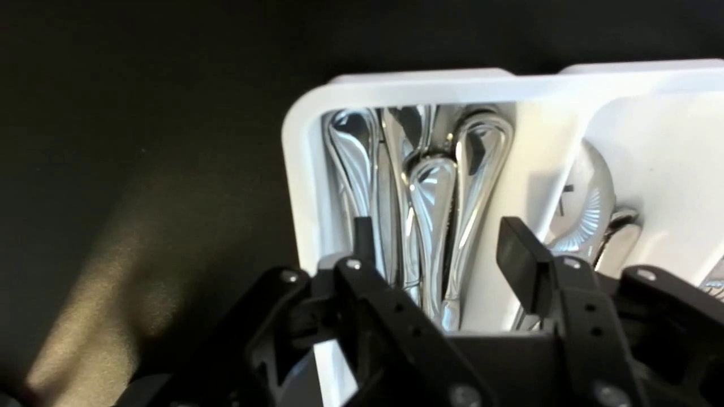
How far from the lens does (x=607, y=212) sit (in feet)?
0.692

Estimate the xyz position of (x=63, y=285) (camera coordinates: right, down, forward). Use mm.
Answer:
(-161, 43, 221)

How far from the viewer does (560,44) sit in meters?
0.169

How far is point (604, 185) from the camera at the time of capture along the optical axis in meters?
0.201

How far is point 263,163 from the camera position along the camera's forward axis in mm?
188

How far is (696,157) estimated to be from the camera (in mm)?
198

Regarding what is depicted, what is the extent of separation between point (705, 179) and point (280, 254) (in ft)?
0.710

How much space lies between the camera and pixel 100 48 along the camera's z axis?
5.93 inches

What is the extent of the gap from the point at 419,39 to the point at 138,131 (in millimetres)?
120

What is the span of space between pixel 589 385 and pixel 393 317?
0.128 ft

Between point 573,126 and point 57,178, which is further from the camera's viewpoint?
point 57,178

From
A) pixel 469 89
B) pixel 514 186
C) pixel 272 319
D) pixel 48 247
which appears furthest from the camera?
pixel 48 247

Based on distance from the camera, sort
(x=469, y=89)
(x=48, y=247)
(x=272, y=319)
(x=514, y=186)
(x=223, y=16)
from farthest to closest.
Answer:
(x=48, y=247) > (x=514, y=186) > (x=223, y=16) > (x=469, y=89) > (x=272, y=319)

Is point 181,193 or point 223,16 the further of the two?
point 181,193

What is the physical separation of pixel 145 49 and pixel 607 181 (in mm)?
208

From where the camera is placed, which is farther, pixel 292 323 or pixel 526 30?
pixel 526 30

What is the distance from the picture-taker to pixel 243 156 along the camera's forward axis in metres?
0.185

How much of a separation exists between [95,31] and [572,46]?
18.2 centimetres

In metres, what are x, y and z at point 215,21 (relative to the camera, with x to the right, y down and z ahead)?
(-0.054, -0.066, 0.149)

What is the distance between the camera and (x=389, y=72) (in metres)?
0.168

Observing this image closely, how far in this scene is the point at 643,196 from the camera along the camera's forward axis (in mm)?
212

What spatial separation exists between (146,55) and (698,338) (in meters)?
0.190

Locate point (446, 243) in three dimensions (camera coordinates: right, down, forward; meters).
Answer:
(0.040, 0.019, 0.206)
